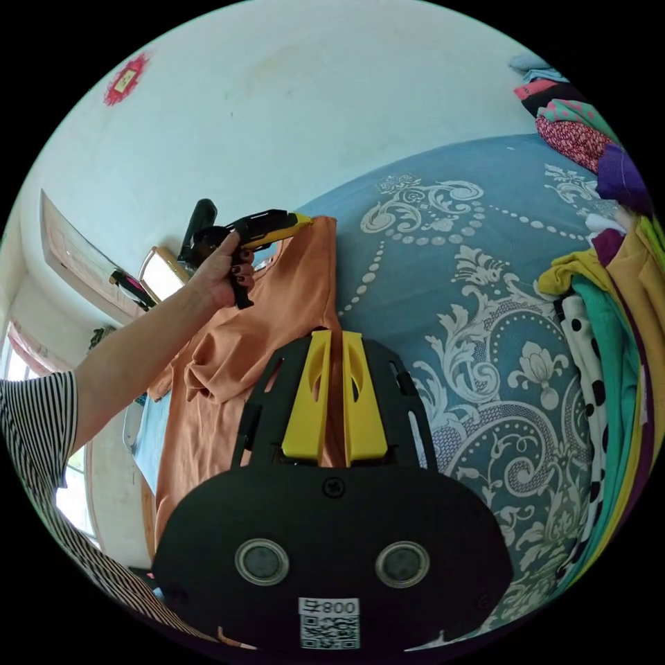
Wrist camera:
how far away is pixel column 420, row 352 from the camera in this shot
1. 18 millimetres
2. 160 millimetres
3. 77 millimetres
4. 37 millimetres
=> 2
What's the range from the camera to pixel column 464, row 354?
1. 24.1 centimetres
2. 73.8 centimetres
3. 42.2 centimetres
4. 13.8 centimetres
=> 4
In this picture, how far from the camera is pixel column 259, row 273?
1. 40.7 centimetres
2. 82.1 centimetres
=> 1
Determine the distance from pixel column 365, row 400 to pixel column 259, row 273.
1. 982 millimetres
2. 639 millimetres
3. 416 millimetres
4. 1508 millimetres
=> 3
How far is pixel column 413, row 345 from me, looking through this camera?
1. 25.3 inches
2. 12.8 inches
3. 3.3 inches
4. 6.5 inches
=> 4
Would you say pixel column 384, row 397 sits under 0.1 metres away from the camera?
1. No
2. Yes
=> 2
